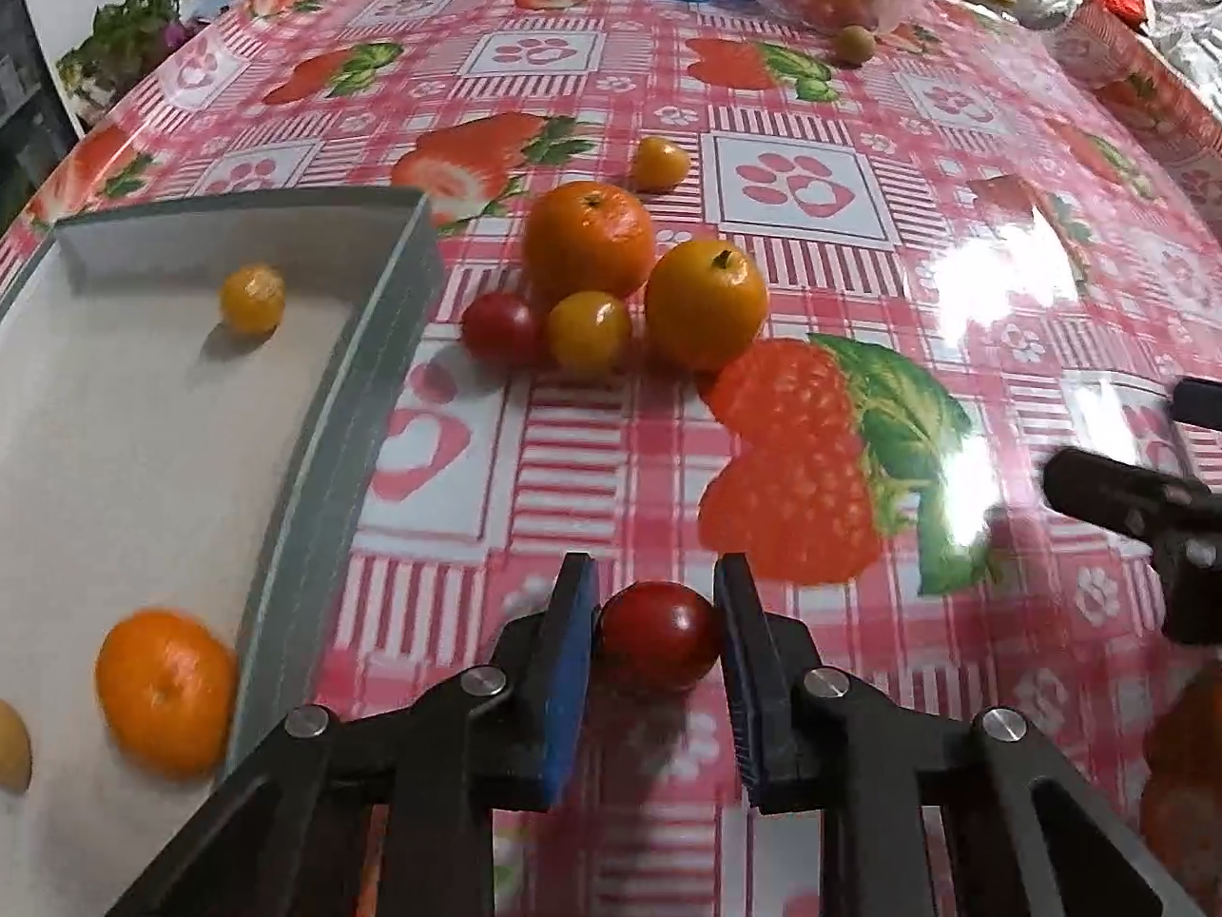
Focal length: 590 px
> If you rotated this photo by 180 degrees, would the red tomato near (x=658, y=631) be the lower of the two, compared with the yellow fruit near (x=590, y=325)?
no
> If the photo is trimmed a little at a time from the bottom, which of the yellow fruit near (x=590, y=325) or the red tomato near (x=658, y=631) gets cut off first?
the red tomato
